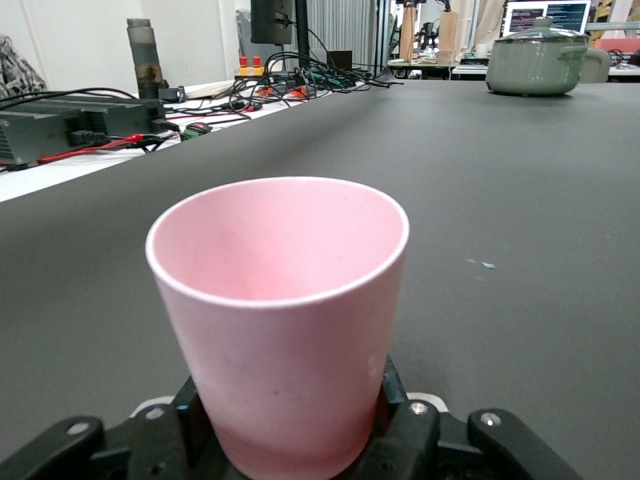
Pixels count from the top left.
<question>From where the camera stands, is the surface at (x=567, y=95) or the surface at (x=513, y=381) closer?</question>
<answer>surface at (x=513, y=381)</answer>
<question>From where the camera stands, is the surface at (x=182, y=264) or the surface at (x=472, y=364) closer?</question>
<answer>surface at (x=182, y=264)</answer>
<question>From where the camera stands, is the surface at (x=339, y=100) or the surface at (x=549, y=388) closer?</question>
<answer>surface at (x=549, y=388)</answer>
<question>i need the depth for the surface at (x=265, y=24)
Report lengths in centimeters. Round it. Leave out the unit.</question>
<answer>118</answer>
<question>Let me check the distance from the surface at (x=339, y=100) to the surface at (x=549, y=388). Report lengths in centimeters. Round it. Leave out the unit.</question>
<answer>99</answer>
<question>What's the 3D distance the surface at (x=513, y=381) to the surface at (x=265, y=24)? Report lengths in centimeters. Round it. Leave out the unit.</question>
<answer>128</answer>
